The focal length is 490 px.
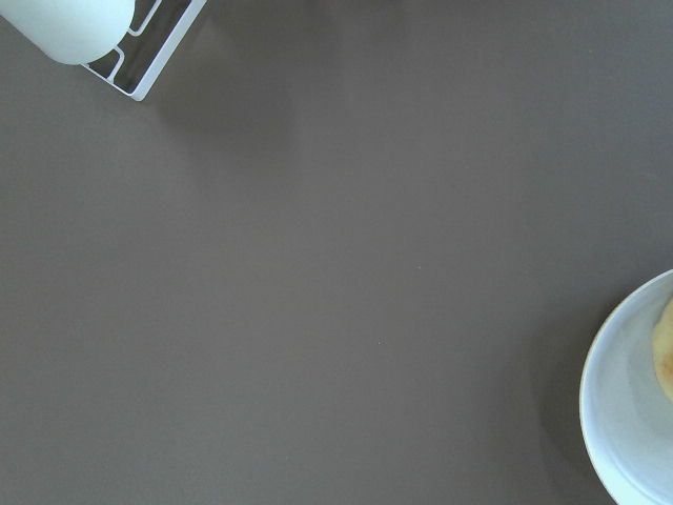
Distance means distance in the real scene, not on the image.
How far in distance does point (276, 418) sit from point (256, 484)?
0.053 m

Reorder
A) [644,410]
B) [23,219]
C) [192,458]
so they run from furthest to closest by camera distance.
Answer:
[23,219] > [192,458] > [644,410]

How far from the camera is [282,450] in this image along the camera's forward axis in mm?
375

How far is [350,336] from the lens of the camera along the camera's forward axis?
372mm

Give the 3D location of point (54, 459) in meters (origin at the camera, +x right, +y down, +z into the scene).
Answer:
(-0.231, 0.167, 0.398)

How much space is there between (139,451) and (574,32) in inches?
18.27

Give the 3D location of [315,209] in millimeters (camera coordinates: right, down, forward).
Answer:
(-16, -35, 379)

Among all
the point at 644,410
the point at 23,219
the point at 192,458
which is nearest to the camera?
the point at 644,410

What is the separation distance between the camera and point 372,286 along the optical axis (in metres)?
0.371

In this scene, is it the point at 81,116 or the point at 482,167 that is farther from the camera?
the point at 81,116

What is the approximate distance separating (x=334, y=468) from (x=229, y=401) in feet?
0.313

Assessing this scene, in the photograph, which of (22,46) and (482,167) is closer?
(482,167)

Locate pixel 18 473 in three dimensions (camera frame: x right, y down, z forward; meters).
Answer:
(-0.263, 0.181, 0.401)

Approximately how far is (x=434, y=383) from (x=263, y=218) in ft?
0.594

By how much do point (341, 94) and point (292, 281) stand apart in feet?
0.493

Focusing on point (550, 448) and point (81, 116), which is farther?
point (81, 116)

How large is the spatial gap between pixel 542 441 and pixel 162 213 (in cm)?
33.7

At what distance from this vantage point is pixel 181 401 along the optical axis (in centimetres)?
38.6

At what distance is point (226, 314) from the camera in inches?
15.14

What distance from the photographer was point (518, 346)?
0.357 m

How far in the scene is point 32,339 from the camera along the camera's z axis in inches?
15.92

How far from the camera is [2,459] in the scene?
15.88 inches

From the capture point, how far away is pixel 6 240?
1.347ft
